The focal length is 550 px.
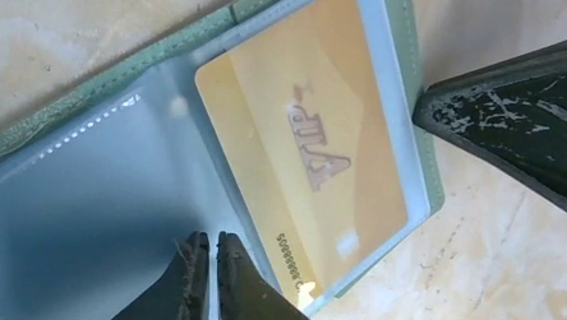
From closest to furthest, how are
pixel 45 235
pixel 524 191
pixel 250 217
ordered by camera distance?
pixel 45 235, pixel 250 217, pixel 524 191

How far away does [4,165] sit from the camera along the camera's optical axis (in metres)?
0.115

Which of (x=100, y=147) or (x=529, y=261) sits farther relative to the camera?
(x=529, y=261)

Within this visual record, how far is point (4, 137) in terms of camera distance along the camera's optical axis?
0.379ft

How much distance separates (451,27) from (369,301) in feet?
0.333

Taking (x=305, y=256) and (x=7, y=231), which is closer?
(x=7, y=231)

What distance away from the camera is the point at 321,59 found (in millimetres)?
160

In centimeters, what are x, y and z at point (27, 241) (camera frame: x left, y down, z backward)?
(6.0, 1.9, -12.1)

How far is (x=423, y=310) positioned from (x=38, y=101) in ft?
0.563

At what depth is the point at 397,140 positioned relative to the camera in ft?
0.617

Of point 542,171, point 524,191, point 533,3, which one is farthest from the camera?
point 524,191

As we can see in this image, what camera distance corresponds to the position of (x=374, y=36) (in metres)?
0.173

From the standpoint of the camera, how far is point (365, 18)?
16.9 centimetres

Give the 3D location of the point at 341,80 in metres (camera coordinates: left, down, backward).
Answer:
(-0.016, -0.023, -0.166)

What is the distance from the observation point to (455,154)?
0.713 ft

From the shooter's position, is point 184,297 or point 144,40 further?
point 144,40

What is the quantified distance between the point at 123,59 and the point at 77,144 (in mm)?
23

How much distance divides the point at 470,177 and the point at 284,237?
0.096 metres

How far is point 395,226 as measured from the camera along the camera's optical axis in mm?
194

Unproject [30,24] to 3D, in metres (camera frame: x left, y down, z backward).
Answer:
(0.055, -0.030, -0.115)

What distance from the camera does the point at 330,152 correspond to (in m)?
0.168

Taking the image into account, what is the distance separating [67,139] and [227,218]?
0.051 metres

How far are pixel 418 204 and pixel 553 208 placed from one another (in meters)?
0.102
